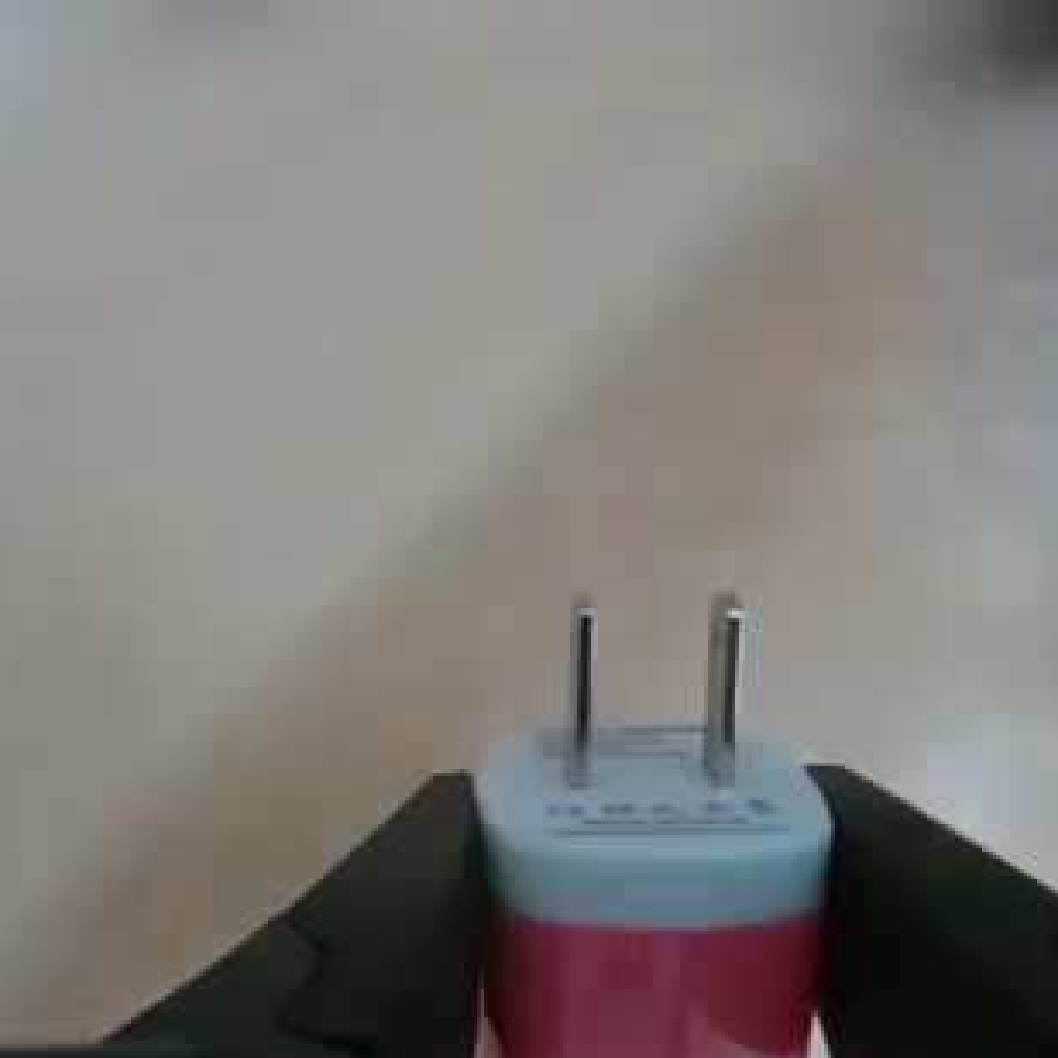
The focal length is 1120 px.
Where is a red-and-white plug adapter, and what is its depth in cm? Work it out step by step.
Position in the image: (654, 822)
Edges: (497, 904), (820, 900)
Size in the image = √((820 − 497)² + (904 − 900)²) = 323 px
True size ≈ 2.6 cm
Distance from the camera = focal length × true size / size in the image = 1120 × 2.6 / 323 = 9.0 cm
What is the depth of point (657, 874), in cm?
8.6
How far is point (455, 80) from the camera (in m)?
0.17
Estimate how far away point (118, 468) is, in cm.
14.1
